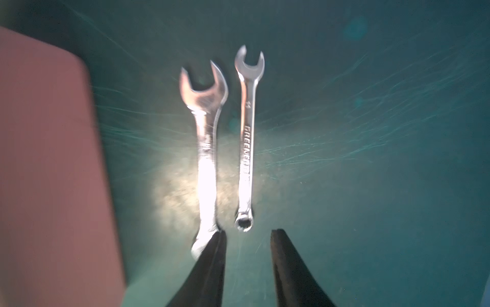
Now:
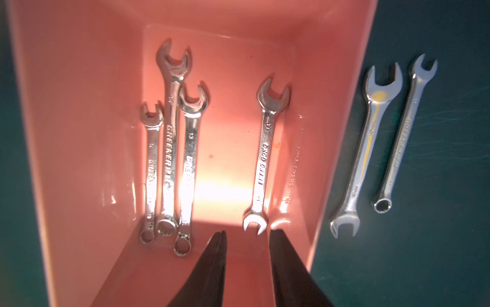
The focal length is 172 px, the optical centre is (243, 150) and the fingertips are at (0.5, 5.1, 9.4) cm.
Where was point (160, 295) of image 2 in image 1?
out of view
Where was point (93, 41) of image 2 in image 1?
out of view
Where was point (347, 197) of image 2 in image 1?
[199, 220]
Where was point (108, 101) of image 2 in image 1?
out of view
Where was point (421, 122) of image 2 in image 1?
[269, 127]
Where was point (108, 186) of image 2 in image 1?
out of view
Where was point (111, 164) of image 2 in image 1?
out of view
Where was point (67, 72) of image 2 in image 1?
out of view
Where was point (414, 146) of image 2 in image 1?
[268, 153]
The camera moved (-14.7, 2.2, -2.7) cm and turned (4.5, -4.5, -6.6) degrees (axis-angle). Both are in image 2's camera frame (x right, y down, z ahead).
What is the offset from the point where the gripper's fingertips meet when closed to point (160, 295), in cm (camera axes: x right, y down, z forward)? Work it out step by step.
Same point in image 1: out of view, so can't triangulate
Depth ≈ 15.1 cm
Right of the camera ≈ -7.3 cm
Down from the camera ≈ 11.9 cm
Offset = (right, down, depth) − fingertips = (-7.3, 11.9, 15.1) − (0.5, 5.1, 9.4) = (-7.8, 6.8, 5.7) cm
Would closing now pinch that exact spot? no
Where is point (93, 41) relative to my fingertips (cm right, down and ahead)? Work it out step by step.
Same point in image 1: out of view, so can't triangulate
Depth ≈ 10.4 cm
Right of the camera ≈ -9.1 cm
Down from the camera ≈ -6.1 cm
Offset = (right, down, depth) − fingertips = (-9.1, -6.1, 10.4) − (0.5, 5.1, 9.4) = (-9.6, -11.2, 1.0) cm
Would closing now pinch that exact spot? no
